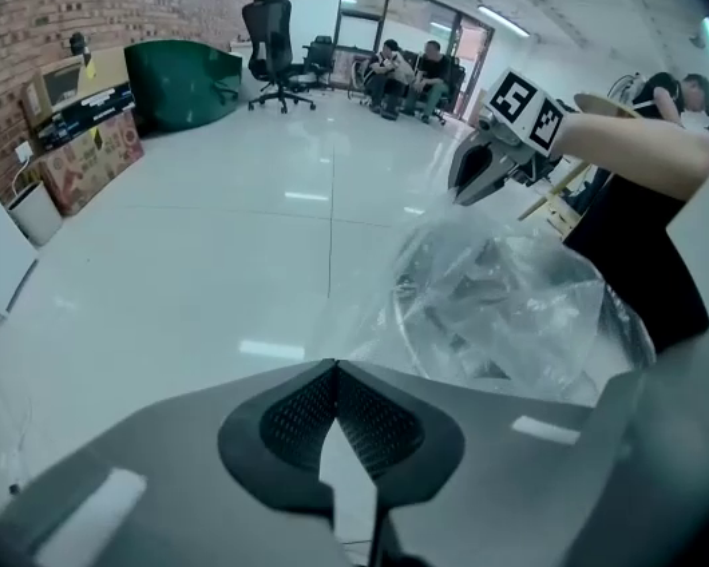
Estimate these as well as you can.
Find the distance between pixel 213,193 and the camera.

Maybe 24.0in.

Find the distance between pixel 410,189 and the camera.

Maybe 35.4in.

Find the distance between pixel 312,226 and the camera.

Maybe 24.0in.

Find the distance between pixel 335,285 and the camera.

Maybe 19.9in.

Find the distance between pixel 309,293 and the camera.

Maybe 18.8in.

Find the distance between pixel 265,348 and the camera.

Maybe 15.1in.

